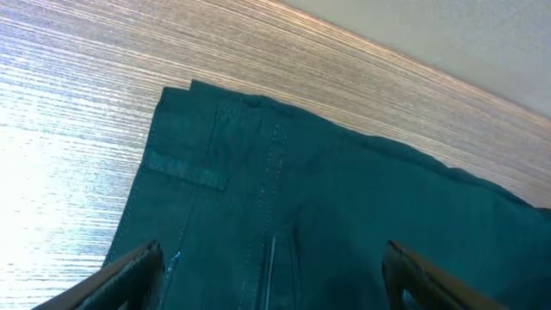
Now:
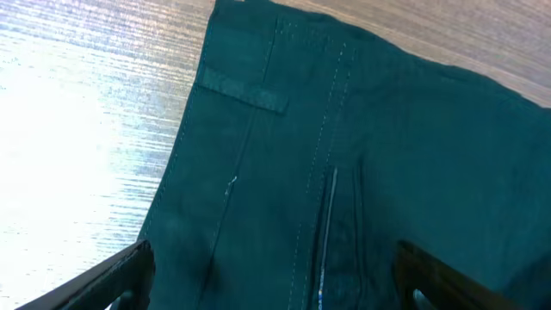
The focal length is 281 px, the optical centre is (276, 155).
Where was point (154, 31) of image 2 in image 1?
[105, 113]
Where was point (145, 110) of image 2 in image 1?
[91, 189]
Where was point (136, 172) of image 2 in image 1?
[79, 251]
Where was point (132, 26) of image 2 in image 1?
[83, 109]
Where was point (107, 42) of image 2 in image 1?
[56, 125]
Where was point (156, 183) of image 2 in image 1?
[99, 261]
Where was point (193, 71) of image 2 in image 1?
[141, 149]
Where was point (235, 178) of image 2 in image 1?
[178, 254]
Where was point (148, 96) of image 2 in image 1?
[95, 174]
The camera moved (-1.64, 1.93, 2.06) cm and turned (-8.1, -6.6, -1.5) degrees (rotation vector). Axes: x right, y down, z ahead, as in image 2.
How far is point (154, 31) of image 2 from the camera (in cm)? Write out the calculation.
Same point in image 1: (105, 113)
Lens distortion: small
Without the rotation = (105, 113) rotated by (8.1, 6.6, 1.5) degrees = (144, 71)
Shift in y = 71 - 31 = 40 px
Pixels from centre = 71 - 155 = -84 px
Depth = (focal length × move down - pixels from centre × move ahead) / shift = (281 × 1.93 - (-84) × 2.06) / 40 = (542.33 - (-173.04)) / 40 = 715.37 / 40 = 17.9 cm
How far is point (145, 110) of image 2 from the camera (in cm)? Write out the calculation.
Same point in image 1: (91, 189)
Lens distortion: small
Without the rotation = (91, 189) rotated by (8.1, 6.6, 1.5) degrees = (135, 144)
Shift in y = 144 - 110 = 34 px
Pixels from centre = 144 - 155 = -11 px
Depth = (focal length × move down - pixels from centre × move ahead) / shift = (281 × 1.93 - (-11) × 2.06) / 34 = (542.33 - (-22.66)) / 34 = 564.99 / 34 = 16.6 cm
